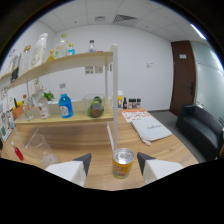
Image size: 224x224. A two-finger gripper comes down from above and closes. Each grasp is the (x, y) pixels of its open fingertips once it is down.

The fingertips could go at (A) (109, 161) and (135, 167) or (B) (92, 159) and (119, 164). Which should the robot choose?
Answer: A

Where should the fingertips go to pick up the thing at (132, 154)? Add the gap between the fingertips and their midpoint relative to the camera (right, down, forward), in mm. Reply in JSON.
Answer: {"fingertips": [[108, 160], [136, 163]], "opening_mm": 74, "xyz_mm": [28, 130, 201]}

